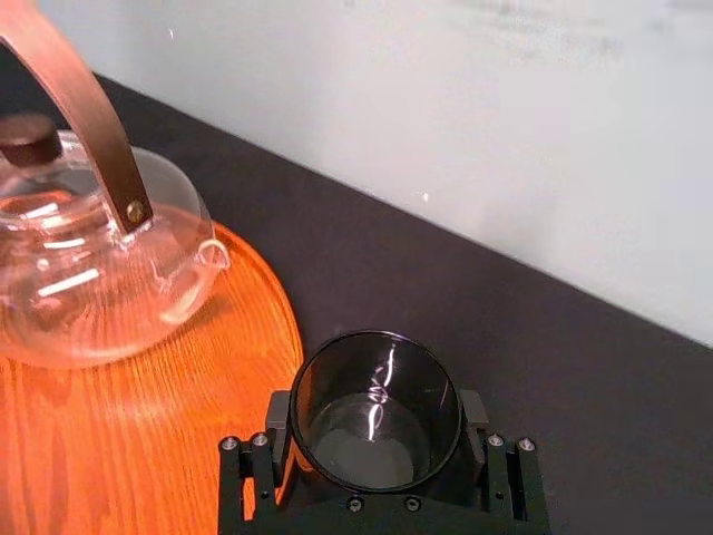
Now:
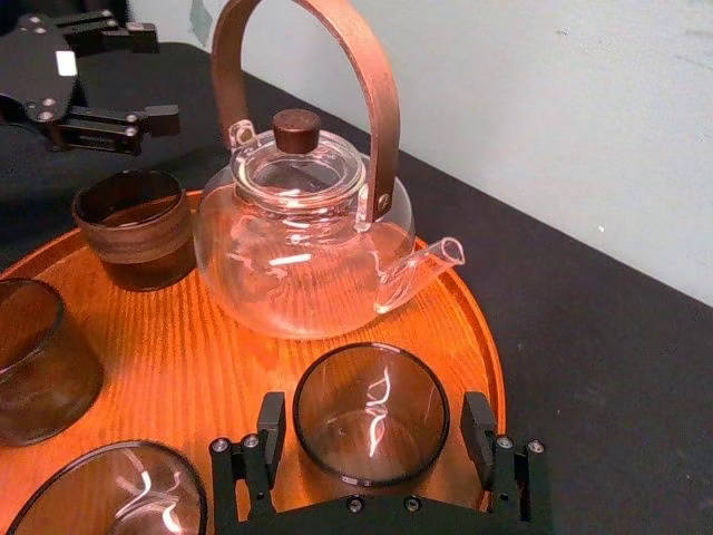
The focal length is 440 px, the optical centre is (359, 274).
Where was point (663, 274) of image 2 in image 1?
[480, 236]
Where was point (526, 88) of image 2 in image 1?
[330, 61]
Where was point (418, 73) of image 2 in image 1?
[230, 50]
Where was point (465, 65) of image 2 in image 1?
[270, 39]
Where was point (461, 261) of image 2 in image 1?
[226, 265]
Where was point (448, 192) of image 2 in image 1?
[279, 174]
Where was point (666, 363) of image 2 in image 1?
[474, 325]
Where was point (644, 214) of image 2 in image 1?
[454, 180]
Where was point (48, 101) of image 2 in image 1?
out of view
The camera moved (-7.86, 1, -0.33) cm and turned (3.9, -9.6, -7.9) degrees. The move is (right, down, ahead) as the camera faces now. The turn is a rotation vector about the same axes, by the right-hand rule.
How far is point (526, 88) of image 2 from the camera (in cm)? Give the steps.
Match in image 1: (330, 61)
Lens distortion: small
Without the rotation = (330, 61) rotated by (-3.9, 9.6, 7.9) degrees = (430, 98)
Disparity in x = 430 - 526 = -96 px
Pixels from centre = 430 - 359 = 71 px
Depth = (focal length * move right - pixels from centre * move ahead) / disparity = (440 * (-7.86) - 71 * (-0.33)) / (-96) = (-3458.4 - (-23.43)) / (-96) = -3434.97 / (-96) = 35.8 cm
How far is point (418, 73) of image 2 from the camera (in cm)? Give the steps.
Match in image 1: (230, 50)
Lens distortion: small
Without the rotation = (230, 50) rotated by (-3.9, 9.6, 7.9) degrees = (337, 82)
Disparity in x = 337 - 418 = -81 px
Pixels from centre = 337 - 359 = -22 px
Depth = (focal length * move right - pixels from centre * move ahead) / disparity = (440 * (-7.86) - (-22) * (-0.33)) / (-81) = (-3458.4 - 7.26) / (-81) = -3465.66 / (-81) = 42.8 cm
